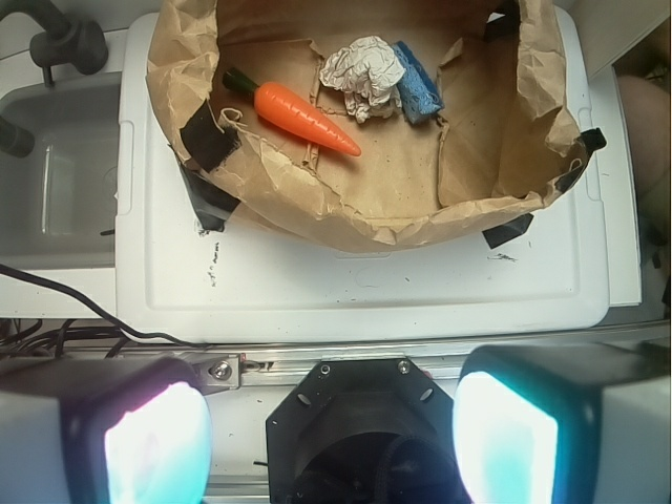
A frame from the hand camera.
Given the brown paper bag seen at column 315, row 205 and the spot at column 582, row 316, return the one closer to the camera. brown paper bag seen at column 315, row 205
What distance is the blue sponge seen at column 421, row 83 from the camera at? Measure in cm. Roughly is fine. 26
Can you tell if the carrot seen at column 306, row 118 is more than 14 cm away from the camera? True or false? true
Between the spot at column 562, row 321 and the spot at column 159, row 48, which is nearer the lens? spot at column 159, row 48
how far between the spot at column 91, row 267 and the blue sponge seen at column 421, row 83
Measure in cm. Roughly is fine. 31
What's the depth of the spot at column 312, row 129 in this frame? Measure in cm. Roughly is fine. 26
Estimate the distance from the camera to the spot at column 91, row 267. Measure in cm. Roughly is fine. 29
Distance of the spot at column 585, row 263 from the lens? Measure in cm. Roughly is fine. 28
